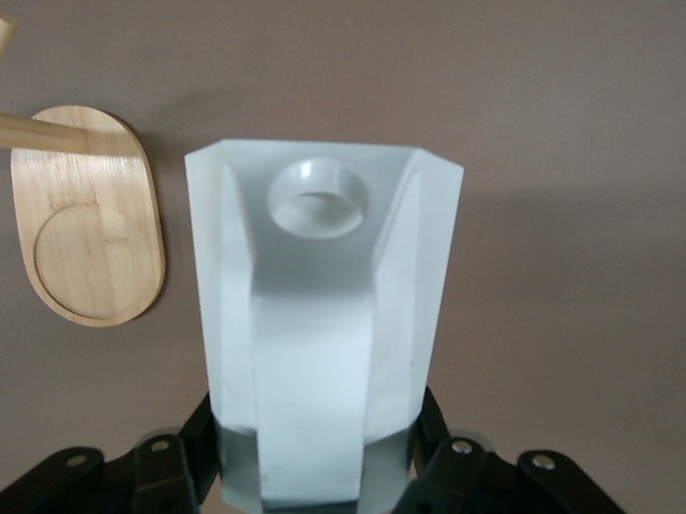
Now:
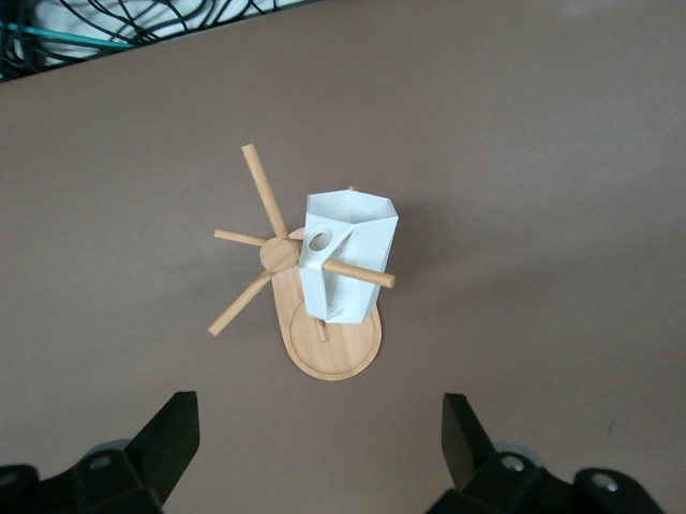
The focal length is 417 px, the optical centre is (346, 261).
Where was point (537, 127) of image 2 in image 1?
[430, 30]
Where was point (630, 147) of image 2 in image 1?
[551, 88]
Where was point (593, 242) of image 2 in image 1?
[470, 210]
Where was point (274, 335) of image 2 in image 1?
[17, 252]
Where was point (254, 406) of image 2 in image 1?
out of view
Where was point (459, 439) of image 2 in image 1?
on the gripper
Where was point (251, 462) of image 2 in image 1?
out of view
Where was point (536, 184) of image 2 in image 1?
[411, 113]
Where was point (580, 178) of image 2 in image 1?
[473, 118]
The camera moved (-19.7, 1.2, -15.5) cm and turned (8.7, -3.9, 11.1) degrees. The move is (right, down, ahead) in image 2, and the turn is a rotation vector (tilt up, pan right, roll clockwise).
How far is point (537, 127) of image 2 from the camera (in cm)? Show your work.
In image 1: (430, 30)
Lens distortion: small
Corrected for the turn = (430, 30) rotated by (-8.7, 3.9, -11.1) degrees = (415, 91)
Disparity in x = 415 − 537 = -122 px
Pixels from centre = 415 − 346 = 69 px
Depth = (focal length × move right − pixels from centre × move ahead) ÷ disparity = (417 × (-19.7) − 69 × (-15.5)) ÷ (-122) = (-8214.9 − (-1069.5)) ÷ (-122) = -7145.4 ÷ (-122) = 58.6 cm
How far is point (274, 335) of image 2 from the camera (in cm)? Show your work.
In image 1: (17, 252)
Lens distortion: small
Corrected for the turn = (17, 252) rotated by (-8.7, 3.9, -11.1) degrees = (65, 373)
Disparity in x = 65 − 274 = -209 px
Pixels from centre = 65 − 346 = -281 px
Depth = (focal length × move right − pixels from centre × move ahead) ÷ disparity = (417 × (-19.7) − (-281) × (-15.5)) ÷ (-209) = (-8214.9 − 4355.5) ÷ (-209) = -12570.4 ÷ (-209) = 60.1 cm
